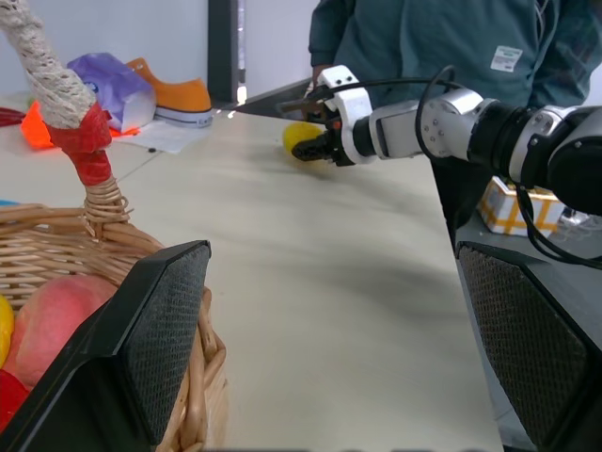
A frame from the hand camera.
Input: Identify whichever of the point at (175, 114) and the point at (309, 275) lies farther from the camera.
Output: the point at (175, 114)
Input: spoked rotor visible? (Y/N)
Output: N
